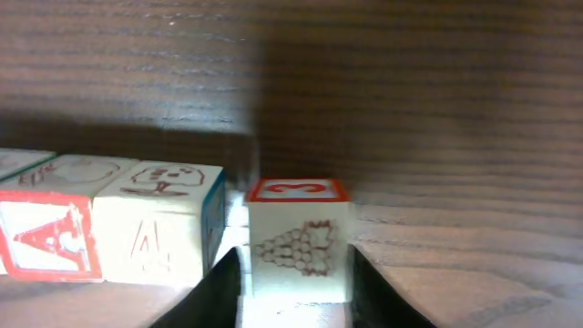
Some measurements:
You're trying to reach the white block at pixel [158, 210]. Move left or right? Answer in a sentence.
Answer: I'd say left.
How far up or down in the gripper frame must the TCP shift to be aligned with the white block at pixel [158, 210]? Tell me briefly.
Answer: Estimate: 2.5 cm up.
